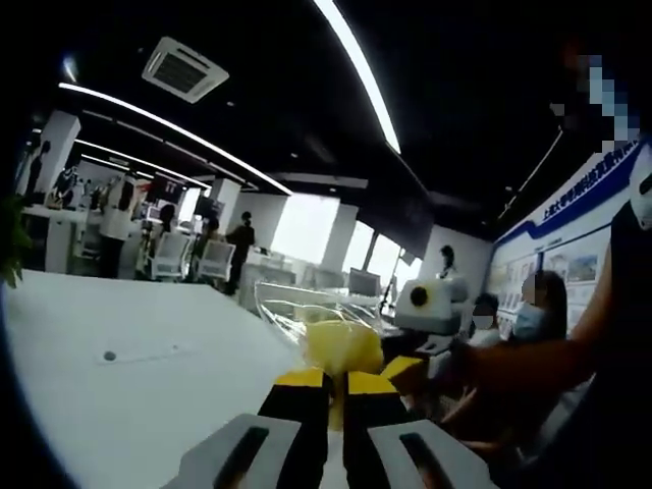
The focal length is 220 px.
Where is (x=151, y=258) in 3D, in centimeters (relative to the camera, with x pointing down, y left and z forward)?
(-6.9, 190.3, 160.3)

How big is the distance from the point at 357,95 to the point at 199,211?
8.611 feet

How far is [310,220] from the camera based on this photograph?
466.9cm

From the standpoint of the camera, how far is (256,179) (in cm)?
475.3

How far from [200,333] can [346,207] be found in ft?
13.782

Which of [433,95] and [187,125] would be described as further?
[187,125]

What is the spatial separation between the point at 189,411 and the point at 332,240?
4.281m

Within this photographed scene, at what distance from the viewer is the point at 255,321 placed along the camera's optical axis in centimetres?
82.0

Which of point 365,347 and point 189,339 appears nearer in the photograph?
point 365,347

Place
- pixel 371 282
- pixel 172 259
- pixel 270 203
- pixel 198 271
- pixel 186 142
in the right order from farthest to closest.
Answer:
1. pixel 270 203
2. pixel 186 142
3. pixel 198 271
4. pixel 172 259
5. pixel 371 282

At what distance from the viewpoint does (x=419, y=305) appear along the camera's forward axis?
25.8 centimetres

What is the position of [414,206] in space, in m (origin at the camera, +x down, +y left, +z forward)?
(-0.269, -0.354, 0.923)

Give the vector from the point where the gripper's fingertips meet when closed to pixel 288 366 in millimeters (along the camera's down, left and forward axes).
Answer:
(253, 141, 462)

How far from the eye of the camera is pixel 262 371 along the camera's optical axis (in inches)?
20.05

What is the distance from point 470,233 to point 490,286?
3.595ft

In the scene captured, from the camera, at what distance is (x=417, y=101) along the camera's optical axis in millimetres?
1473

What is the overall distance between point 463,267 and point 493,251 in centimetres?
71.4

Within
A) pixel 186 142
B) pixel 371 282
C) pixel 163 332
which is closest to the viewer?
pixel 163 332

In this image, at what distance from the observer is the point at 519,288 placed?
177.1cm

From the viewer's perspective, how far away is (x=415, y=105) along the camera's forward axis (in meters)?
1.540

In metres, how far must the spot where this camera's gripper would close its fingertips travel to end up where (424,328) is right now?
0.170

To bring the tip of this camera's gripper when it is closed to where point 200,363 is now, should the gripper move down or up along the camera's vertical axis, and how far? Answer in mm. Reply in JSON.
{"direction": "down", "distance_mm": 194}

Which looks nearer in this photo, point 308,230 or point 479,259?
point 479,259

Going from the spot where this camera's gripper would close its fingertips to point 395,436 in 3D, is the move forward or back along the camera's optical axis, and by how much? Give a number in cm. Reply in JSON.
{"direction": "back", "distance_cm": 7.6}

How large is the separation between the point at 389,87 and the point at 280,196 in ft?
13.138

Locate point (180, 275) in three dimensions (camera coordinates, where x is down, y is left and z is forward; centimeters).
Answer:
(11.9, 174.7, 195.8)

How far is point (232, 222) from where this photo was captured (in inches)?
209.35
